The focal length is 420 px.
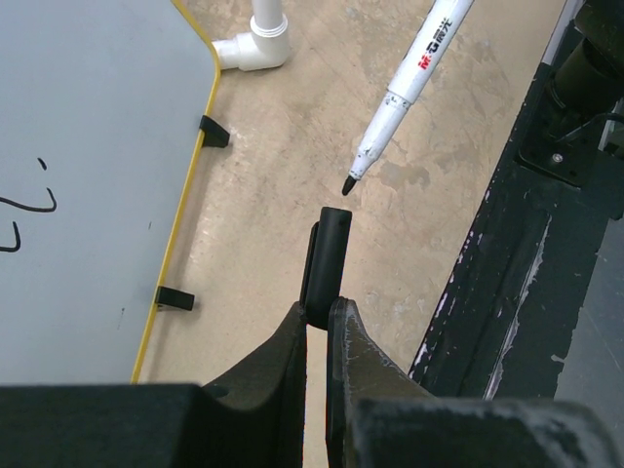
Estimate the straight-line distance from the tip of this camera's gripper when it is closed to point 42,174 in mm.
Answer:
195

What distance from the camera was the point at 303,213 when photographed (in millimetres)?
373

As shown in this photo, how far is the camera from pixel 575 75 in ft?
1.18

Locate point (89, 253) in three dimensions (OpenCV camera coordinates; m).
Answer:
(-0.140, 0.013, 0.276)

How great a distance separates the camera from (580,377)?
31.9cm

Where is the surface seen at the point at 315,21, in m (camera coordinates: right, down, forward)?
(0.004, -0.223, 0.443)

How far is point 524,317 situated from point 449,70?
10.14 inches

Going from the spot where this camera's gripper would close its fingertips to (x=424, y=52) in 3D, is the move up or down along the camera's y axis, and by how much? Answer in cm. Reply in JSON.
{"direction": "up", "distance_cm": 7.9}

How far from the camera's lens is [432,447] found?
0.100 ft

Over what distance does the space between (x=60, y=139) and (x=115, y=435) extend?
0.27 meters

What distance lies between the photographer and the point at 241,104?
0.41 meters

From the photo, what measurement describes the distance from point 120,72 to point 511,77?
36.6 cm

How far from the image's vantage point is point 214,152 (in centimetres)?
39.2

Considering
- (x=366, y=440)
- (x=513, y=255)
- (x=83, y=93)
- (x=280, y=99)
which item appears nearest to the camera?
(x=366, y=440)

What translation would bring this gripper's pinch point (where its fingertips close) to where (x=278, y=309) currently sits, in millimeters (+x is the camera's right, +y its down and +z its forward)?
(-32, 36, 197)

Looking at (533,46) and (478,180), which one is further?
(533,46)

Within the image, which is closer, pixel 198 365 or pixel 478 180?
pixel 198 365

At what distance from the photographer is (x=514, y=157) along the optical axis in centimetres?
38.6

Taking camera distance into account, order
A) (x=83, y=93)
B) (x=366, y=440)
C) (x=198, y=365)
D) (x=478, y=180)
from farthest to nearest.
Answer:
(x=478, y=180), (x=198, y=365), (x=83, y=93), (x=366, y=440)

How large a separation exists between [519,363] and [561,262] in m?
0.10

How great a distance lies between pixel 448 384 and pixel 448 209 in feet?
0.50

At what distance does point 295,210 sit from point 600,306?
0.909ft

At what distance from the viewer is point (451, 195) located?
378 mm

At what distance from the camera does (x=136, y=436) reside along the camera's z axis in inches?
1.28

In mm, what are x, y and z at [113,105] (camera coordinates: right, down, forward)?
(-130, -85, 289)

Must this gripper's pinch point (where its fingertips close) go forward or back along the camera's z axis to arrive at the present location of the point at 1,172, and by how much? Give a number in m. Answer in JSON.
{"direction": "forward", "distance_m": 0.082}
